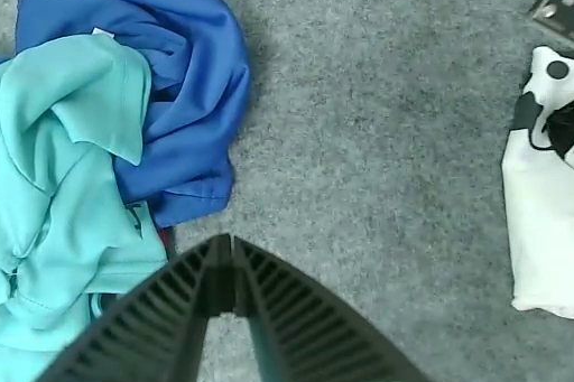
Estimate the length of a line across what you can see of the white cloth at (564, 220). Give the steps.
Real span ~ 14.8 cm
Endpoints: (552, 51), (572, 317)
Apparent span = sqrt((572 - 552)**2 + (317 - 51)**2) = 267 px
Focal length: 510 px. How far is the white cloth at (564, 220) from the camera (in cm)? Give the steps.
Depth = focal length * real span / apparent span = 510 * 14.8 / 267 = 28.3 cm
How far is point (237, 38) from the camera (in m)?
0.277
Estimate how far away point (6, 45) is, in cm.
33.0
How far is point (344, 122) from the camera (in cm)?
30.3
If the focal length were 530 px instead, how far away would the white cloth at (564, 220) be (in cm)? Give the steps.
Depth = focal length * real span / apparent span = 530 * 14.8 / 267 = 29.4 cm
